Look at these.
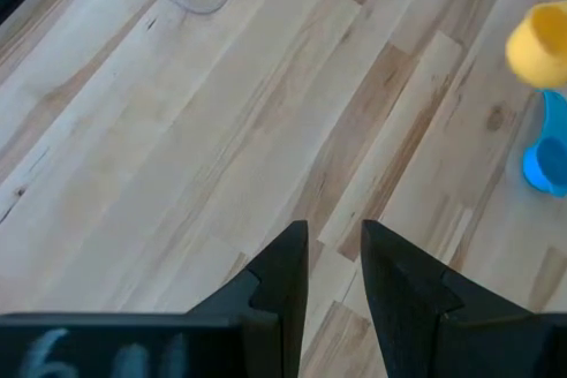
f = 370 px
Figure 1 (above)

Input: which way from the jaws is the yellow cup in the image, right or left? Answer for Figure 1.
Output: right
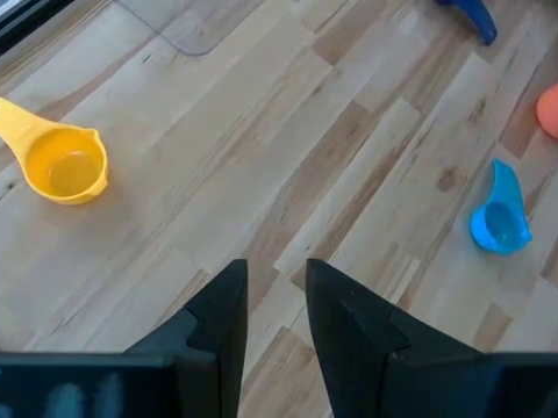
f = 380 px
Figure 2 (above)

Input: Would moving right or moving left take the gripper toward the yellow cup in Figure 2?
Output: left
